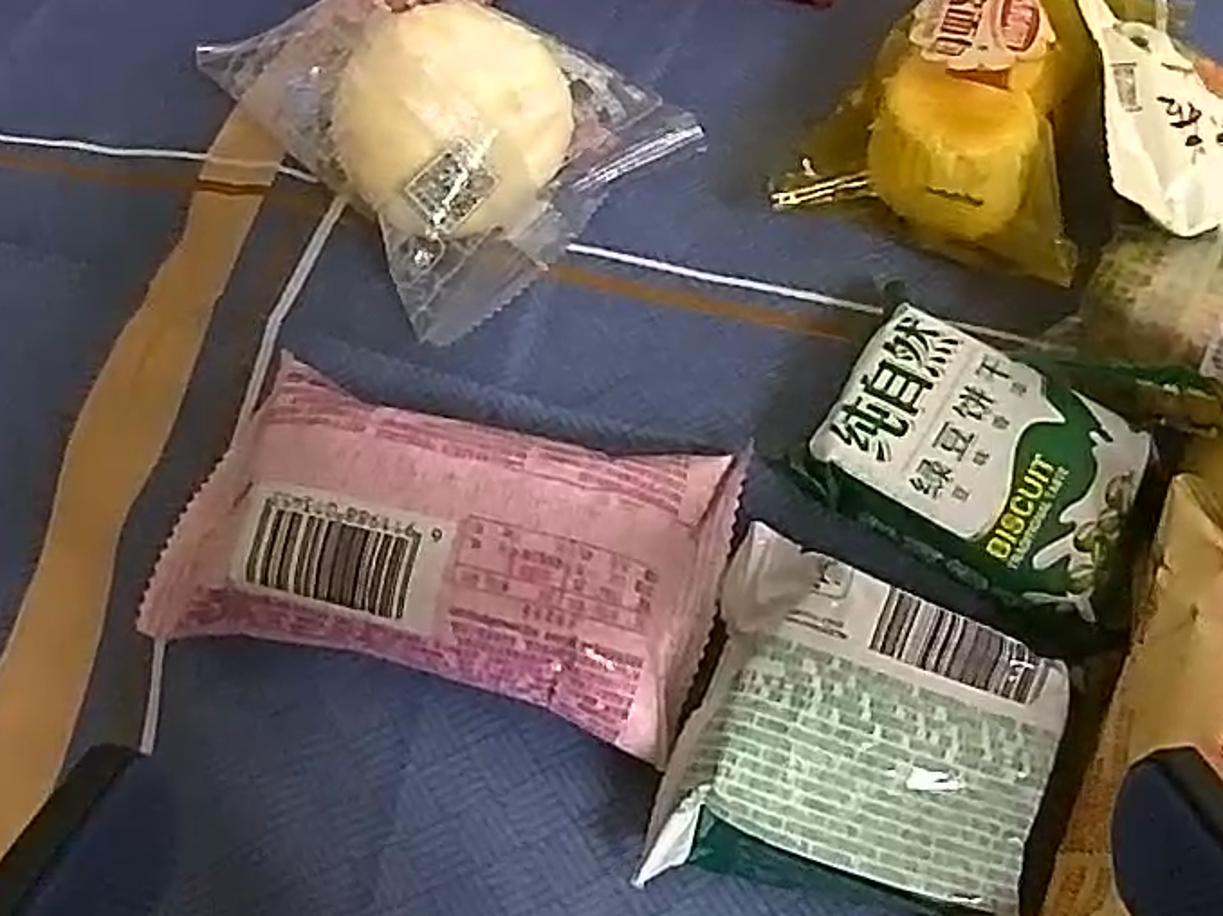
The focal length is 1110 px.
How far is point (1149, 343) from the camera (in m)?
0.20
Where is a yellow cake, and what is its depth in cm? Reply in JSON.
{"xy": [960, 121], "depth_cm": 22.9}
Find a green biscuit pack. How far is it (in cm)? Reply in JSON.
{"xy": [978, 473], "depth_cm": 20.6}
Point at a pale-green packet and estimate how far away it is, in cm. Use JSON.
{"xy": [870, 734], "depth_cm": 18.4}
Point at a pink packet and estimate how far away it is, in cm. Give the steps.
Pixel: (446, 558)
Endpoints: (413, 669), (474, 424)
Size in pixels = sqrt((474 - 413)^2 + (669 - 424)^2) = 252 px
Real size ≈ 4.8 cm
Distance = focal length * real size / size in pixels = 1110 * 4.8 / 252 = 21.1 cm
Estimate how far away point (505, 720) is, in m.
0.21
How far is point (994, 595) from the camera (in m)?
0.20
